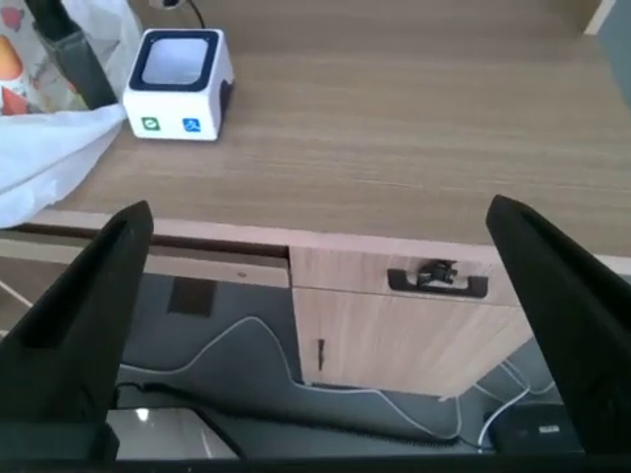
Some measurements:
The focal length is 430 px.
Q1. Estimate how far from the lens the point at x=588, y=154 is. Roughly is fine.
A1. 475 mm

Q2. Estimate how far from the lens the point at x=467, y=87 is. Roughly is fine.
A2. 530 mm

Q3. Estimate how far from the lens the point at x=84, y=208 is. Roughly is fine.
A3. 419 mm

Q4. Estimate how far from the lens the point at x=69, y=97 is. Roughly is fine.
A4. 506 mm

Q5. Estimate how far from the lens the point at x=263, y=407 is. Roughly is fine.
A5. 998 mm

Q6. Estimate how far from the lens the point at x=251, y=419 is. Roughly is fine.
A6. 988 mm

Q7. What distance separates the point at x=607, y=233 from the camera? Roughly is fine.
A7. 423 mm

